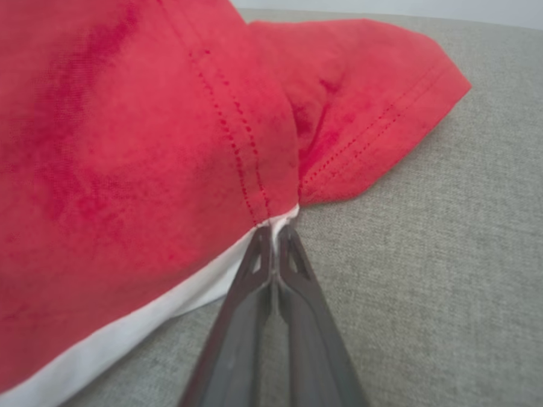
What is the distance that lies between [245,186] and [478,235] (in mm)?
87

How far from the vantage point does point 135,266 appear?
0.293 feet

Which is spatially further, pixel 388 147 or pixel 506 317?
pixel 388 147

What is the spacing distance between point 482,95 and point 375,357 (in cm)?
15.5

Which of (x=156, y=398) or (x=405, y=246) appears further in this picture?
(x=405, y=246)

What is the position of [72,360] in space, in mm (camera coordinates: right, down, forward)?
(-59, 46, 85)

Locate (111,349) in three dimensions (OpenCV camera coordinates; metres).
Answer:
(-0.049, 0.044, 0.089)

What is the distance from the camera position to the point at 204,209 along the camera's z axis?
94mm

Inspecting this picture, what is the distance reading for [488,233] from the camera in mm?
104

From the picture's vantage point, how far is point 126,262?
0.293ft

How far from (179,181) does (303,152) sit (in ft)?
0.162

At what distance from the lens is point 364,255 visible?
0.105 meters

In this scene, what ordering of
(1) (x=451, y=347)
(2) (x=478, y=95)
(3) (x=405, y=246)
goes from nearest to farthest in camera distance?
1. (1) (x=451, y=347)
2. (3) (x=405, y=246)
3. (2) (x=478, y=95)

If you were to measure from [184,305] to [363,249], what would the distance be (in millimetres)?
65

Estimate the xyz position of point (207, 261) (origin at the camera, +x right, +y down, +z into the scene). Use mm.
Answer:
(-21, 19, 97)

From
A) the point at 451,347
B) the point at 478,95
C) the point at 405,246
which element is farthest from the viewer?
the point at 478,95

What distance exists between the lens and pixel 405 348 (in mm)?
84

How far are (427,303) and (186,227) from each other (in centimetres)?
8.1

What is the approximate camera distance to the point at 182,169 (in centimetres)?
9.2

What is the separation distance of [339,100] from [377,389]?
0.103m

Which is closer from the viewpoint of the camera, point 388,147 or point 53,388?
point 53,388

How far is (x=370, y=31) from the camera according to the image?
13.2 cm

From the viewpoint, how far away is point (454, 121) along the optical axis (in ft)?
0.477
